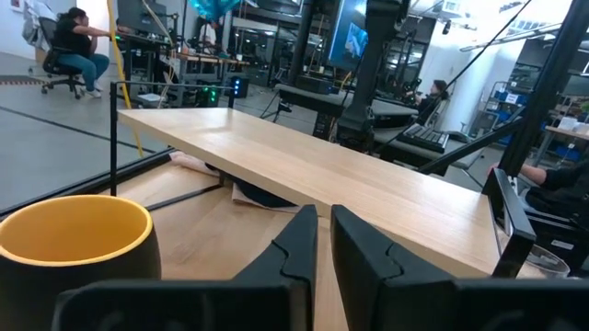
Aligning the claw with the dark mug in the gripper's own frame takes 18.1 centimetres to the left and 7.6 centimetres down.
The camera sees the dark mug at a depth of 23.0 centimetres.
